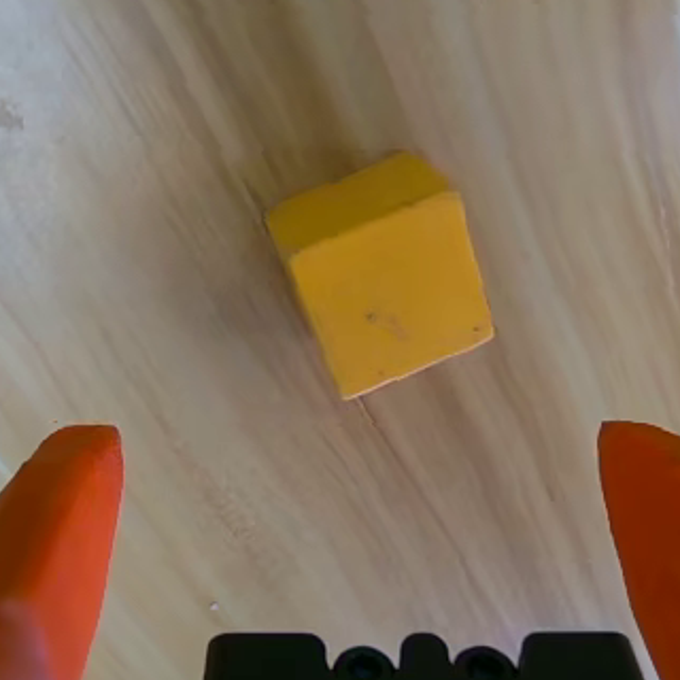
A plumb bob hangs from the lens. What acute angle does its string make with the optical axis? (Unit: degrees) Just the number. 26
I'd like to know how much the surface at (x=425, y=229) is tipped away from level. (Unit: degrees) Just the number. 1
